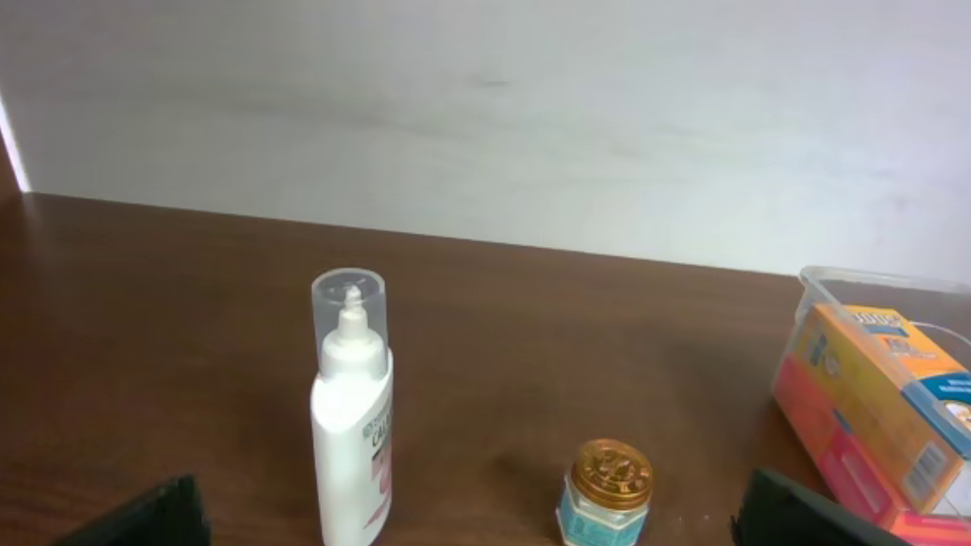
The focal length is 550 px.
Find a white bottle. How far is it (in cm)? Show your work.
Pixel: (353, 426)
Endpoints: (310, 412), (390, 412)
Size in pixels = 390 − 310 = 80 px
Physical size ≈ 3.5 cm
Distance = focal length × physical size / size in pixels = 550 × 3.5 / 80 = 24.1 cm
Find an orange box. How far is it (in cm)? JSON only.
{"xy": [909, 407], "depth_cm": 28.6}
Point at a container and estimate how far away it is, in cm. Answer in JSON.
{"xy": [883, 282], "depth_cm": 38.5}
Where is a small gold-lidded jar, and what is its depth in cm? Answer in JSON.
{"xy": [607, 499], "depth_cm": 26.1}
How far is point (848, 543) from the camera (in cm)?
6.9
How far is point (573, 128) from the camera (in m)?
0.568
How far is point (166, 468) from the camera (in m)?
0.308
